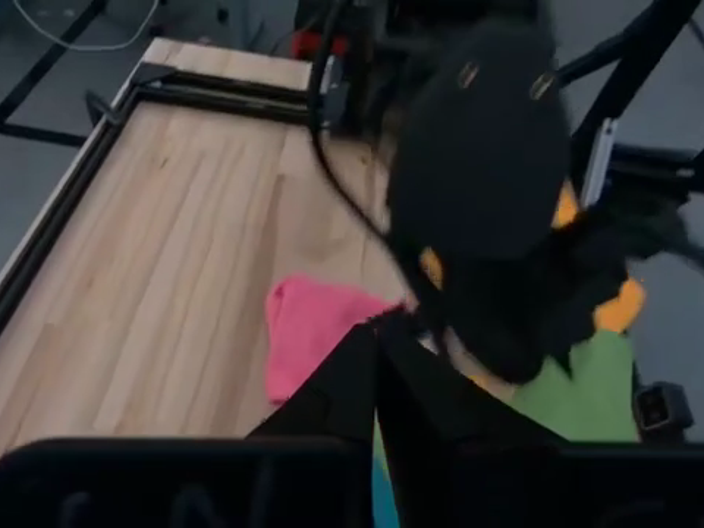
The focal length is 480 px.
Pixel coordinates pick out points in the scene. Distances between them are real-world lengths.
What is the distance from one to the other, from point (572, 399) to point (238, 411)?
37.9 cm

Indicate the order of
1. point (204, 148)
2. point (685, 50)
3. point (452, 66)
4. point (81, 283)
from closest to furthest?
1. point (452, 66)
2. point (81, 283)
3. point (204, 148)
4. point (685, 50)

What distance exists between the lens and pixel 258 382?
513 millimetres

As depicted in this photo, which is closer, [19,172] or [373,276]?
[373,276]

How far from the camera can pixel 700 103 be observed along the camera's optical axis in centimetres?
255.2

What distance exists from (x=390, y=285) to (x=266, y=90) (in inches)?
16.21

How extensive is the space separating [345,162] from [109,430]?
48.7cm

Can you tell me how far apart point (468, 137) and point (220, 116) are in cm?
68.6

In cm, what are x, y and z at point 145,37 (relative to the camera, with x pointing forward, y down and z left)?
(221.6, -107.4, 97.7)

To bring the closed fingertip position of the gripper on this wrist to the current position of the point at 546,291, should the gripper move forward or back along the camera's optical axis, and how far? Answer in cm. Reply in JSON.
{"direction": "forward", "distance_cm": 10.0}

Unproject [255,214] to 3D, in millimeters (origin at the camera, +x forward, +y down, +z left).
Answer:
(653, -68, 133)

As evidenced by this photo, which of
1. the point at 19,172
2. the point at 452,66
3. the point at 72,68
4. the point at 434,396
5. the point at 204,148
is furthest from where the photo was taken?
the point at 72,68

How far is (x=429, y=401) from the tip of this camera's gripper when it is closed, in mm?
39

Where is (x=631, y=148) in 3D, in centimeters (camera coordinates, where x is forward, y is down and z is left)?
(81.5, -19.6, -47.4)

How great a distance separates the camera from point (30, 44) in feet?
6.829

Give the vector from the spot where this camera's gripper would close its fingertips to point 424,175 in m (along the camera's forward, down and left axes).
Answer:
(0.052, -0.050, -0.017)

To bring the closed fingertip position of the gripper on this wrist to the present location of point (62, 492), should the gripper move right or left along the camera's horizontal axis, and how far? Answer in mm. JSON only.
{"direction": "left", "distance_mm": 28}

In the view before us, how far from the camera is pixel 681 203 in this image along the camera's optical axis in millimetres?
826

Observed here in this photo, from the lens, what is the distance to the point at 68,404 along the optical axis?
1.532 ft

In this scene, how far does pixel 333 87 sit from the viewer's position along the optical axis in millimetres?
761

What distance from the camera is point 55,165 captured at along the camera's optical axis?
1.692 m

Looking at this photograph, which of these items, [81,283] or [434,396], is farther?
[81,283]

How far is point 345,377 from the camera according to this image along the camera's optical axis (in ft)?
0.250

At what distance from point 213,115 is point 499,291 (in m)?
0.671

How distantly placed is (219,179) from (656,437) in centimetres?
63.2

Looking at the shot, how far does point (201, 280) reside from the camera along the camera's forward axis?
22.72 inches

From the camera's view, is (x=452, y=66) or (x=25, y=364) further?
(x=25, y=364)
